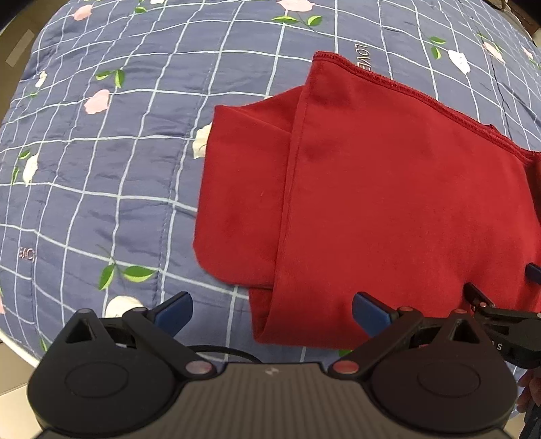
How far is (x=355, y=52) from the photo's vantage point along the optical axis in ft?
0.80

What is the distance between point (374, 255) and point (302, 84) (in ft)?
0.64

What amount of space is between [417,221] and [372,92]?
0.13 meters

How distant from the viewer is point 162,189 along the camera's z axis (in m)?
0.23

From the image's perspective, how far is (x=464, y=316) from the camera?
76 mm

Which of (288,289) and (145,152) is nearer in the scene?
(288,289)

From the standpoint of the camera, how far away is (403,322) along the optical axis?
8.2 centimetres

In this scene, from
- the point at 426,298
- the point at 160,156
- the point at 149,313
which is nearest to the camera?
the point at 149,313

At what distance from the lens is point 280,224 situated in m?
0.20

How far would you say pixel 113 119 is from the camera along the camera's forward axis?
0.24 metres

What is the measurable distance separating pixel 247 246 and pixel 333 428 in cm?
16.3

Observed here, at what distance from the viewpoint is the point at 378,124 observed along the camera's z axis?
0.21 meters

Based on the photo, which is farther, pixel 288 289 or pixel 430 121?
pixel 430 121

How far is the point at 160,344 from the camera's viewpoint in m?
0.07

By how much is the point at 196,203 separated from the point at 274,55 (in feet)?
0.66

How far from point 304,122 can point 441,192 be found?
6.13 inches

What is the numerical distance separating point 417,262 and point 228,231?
0.17 m

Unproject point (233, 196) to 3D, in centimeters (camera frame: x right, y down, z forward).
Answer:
(-3.2, -3.1, 20.1)

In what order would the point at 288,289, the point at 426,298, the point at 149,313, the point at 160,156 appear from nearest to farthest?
the point at 149,313 → the point at 288,289 → the point at 426,298 → the point at 160,156

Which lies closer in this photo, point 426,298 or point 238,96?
point 426,298

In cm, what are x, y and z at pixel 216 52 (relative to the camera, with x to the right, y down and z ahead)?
(-7.1, -23.0, 25.0)

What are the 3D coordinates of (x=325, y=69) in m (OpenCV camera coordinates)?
(0.048, -0.149, 0.186)

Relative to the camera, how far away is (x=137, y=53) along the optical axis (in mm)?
254
